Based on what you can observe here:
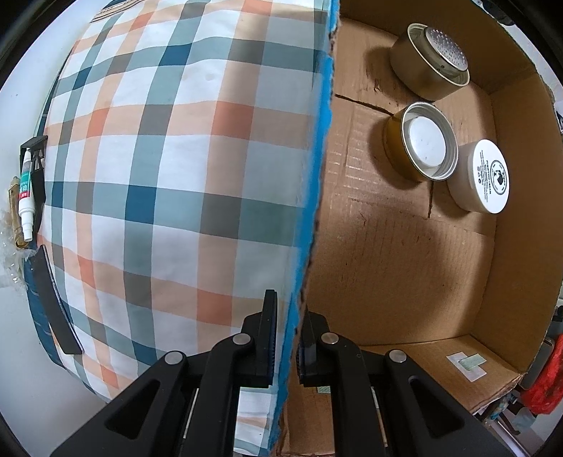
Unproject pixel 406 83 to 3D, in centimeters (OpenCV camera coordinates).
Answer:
(11.3, -13.4, 14.5)

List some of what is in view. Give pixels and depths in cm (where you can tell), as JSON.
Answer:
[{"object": "box", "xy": [406, 267], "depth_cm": 16.3}, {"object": "white jar", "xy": [483, 182]}, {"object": "gold tin", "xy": [422, 143], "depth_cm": 13.7}, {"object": "plaid bed", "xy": [166, 166], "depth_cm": 15.3}, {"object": "perforated tin", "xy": [433, 61]}]

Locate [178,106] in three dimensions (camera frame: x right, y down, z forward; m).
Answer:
(-0.085, -0.103, 0.148)

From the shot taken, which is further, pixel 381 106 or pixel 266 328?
pixel 381 106

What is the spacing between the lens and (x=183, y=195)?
155 mm

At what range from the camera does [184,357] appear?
64mm

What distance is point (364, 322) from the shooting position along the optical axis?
16.6 centimetres

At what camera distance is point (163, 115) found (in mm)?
148

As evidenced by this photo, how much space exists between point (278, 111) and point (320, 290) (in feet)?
0.465

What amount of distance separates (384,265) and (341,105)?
13.3 cm

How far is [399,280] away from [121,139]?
0.903ft

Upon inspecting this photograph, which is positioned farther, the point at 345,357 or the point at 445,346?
the point at 445,346

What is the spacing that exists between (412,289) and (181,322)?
8.08 inches

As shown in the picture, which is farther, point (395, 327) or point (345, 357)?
point (395, 327)

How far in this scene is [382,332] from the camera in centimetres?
16.7

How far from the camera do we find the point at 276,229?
0.160 m

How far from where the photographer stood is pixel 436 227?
16.1 cm

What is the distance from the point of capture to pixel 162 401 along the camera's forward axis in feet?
0.135
